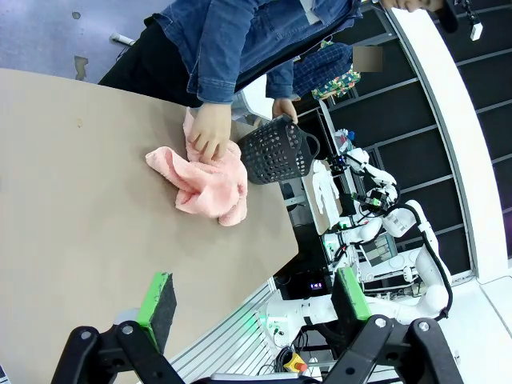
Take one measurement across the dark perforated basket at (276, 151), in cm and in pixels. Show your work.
Real size ≈ 20.6 cm
Edge pixels: (269, 122), (290, 178)
Size in pixels = √((290 − 269)² + (178 − 122)²) = 60 px
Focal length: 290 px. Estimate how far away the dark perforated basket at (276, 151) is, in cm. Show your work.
Depth = focal length × real size / size in pixels = 290 × 20.6 / 60 = 99.6 cm
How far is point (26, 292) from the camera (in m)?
0.311
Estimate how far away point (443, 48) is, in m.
3.185
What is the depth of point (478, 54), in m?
2.949
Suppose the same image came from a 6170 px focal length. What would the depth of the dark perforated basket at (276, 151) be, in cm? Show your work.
Depth = focal length × real size / size in pixels = 6170 × 20.6 / 60 = 2118.4 cm
